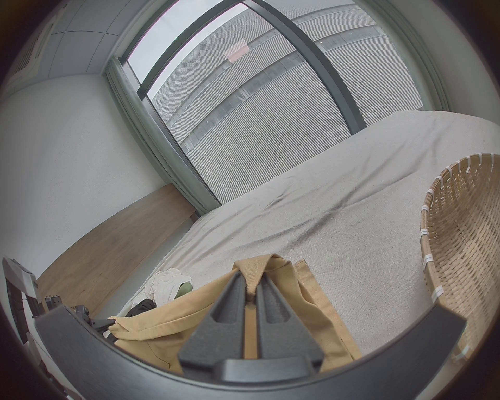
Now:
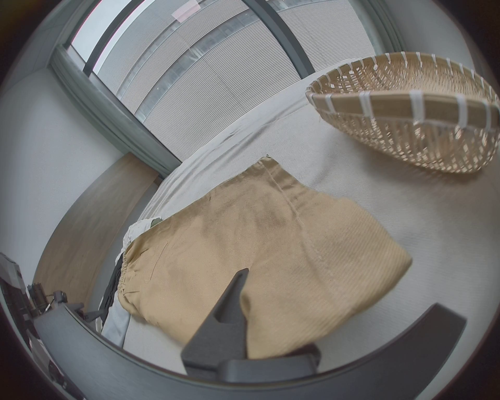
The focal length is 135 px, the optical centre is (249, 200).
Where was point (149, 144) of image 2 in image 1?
[190, 180]
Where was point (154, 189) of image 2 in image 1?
[188, 225]
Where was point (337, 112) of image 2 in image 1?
moved
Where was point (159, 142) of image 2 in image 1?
[201, 180]
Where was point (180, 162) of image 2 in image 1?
[219, 204]
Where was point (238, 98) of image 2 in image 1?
[285, 148]
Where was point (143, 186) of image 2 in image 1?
[178, 220]
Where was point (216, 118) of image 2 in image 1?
[260, 166]
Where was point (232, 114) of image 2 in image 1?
[278, 164]
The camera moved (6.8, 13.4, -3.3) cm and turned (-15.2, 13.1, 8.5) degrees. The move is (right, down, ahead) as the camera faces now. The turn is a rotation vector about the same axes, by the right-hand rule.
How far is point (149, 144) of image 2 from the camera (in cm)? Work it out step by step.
Same point in image 1: (190, 180)
Lens distortion: too large to triangulate
Estimated depth ≈ 98.3 cm
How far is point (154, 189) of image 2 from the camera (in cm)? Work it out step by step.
Same point in image 1: (188, 225)
Lens distortion: too large to triangulate
Estimated depth ≈ 117.5 cm
